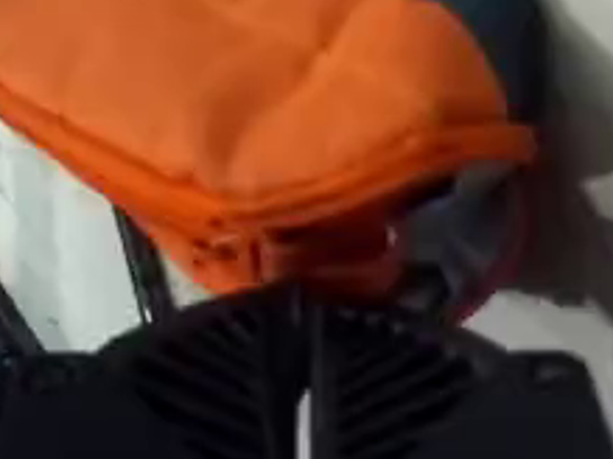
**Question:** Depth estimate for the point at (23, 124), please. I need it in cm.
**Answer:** Around 24.0 centimeters.

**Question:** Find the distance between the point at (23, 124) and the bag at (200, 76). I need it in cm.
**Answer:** Around 4.9 centimeters.

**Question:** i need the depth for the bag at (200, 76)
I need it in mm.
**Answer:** Around 218 millimeters.

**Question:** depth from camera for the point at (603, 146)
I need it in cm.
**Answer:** Around 22.3 centimeters.

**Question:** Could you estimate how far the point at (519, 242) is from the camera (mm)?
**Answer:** Around 228 millimeters.

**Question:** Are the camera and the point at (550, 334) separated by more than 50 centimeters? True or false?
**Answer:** False.

